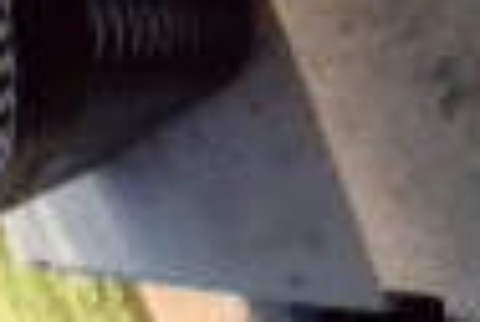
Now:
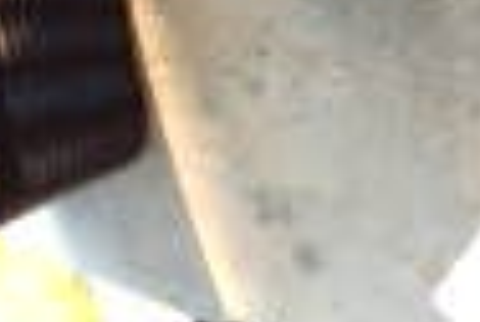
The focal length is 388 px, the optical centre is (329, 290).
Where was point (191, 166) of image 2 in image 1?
[327, 59]
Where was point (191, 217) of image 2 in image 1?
[326, 138]
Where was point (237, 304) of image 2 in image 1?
[401, 259]
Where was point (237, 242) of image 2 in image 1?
[404, 156]
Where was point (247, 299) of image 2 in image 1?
[420, 245]
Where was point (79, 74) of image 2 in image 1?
out of view
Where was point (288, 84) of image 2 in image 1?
out of view
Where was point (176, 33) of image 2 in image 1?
out of view
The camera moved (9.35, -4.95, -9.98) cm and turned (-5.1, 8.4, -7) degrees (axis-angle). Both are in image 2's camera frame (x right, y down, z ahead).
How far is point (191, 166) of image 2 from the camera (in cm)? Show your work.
Same point in image 1: (327, 59)
Lens distortion: too large to triangulate
Depth ~ 28.1 cm
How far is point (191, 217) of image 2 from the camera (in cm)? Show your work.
Same point in image 1: (326, 138)
Lens distortion: too large to triangulate
Depth ~ 30.9 cm
